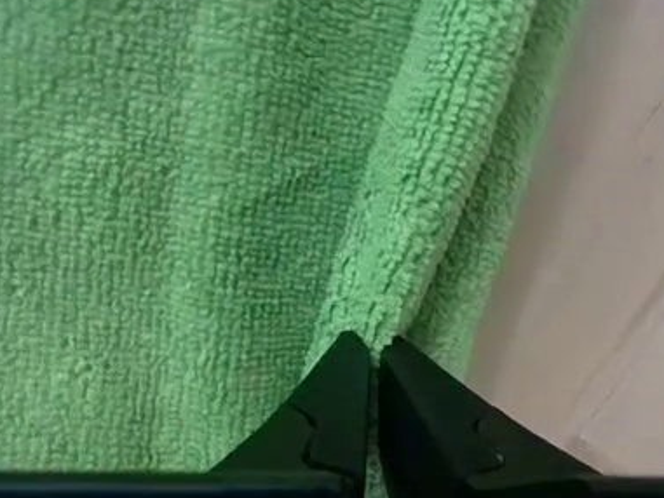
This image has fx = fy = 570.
Between the surface at (255, 190) and the surface at (656, 331), the lens is nearest to the surface at (255, 190).
Seen from the camera, of the surface at (74, 49) and the surface at (495, 399) the further one is the surface at (495, 399).
From where the picture was taken, the surface at (354, 293) is about 10.5 centimetres away.
As the crow flies, the surface at (495, 399) to the surface at (74, 49) is 10.6 centimetres.
The estimated depth of the surface at (471, 115) from the camera is 10.0 centimetres.
